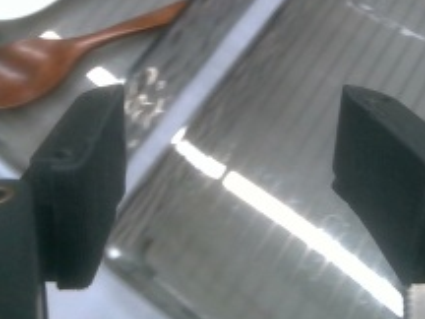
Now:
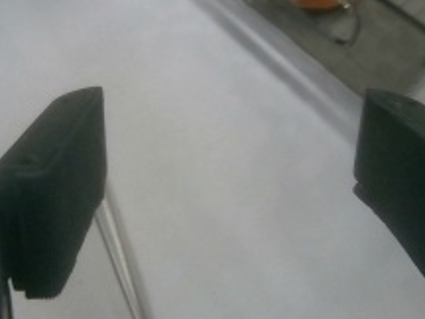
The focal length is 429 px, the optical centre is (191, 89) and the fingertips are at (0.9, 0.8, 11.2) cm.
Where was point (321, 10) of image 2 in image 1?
[27, 104]
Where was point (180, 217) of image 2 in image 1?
out of view
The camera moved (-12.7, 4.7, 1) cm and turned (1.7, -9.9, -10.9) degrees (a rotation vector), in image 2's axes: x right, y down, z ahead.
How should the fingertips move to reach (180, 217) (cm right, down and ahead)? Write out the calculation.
Match in image 1: out of view, so can't triangulate
Depth ≈ 21.3 cm
Right of the camera = (x - centre x) · depth / focal length = (180 - 191) · 21.3 / 429 = -0.5 cm
Down from the camera = (y - centre y) · depth / focal length = (217 - 89) · 21.3 / 429 = 6.4 cm
Offset = (right, down, depth) - fingertips = (-0.5, 6.4, 21.3) - (0.9, 0.8, 11.2) = (-1.4, 5.6, 10.1) cm
Between the fingers? no
